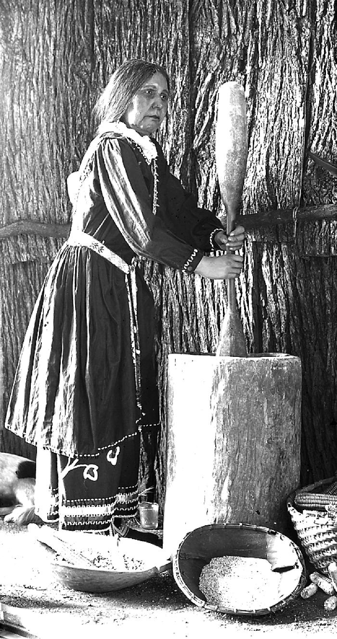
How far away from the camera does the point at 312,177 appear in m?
2.70

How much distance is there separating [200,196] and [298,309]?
0.62 meters

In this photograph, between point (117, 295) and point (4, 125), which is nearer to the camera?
point (117, 295)

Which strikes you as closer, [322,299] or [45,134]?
[322,299]

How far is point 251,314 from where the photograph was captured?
9.22 ft

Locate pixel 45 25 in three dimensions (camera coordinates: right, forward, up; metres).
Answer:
(-0.56, 3.23, 1.33)

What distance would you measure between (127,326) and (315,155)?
0.95 meters

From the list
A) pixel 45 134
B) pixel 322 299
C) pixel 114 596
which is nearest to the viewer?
pixel 114 596

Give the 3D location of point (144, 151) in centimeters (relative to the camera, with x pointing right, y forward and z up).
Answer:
(-8, 249, 59)

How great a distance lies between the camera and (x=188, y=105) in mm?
2938

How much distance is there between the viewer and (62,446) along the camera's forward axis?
238 centimetres

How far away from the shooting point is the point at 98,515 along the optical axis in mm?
2418

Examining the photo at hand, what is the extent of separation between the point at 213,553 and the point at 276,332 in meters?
0.94

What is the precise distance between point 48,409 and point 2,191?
4.44ft

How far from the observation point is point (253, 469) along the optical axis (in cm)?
221

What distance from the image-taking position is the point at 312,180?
2.70 m

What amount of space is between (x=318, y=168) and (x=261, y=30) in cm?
60

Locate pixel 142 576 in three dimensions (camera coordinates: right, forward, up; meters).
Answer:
(-0.08, 2.08, -0.75)

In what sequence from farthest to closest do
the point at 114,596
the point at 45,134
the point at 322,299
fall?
1. the point at 45,134
2. the point at 322,299
3. the point at 114,596

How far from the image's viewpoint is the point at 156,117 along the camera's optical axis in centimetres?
256

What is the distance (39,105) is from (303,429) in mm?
1862

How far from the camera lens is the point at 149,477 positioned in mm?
3053

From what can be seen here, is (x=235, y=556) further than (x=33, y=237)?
No
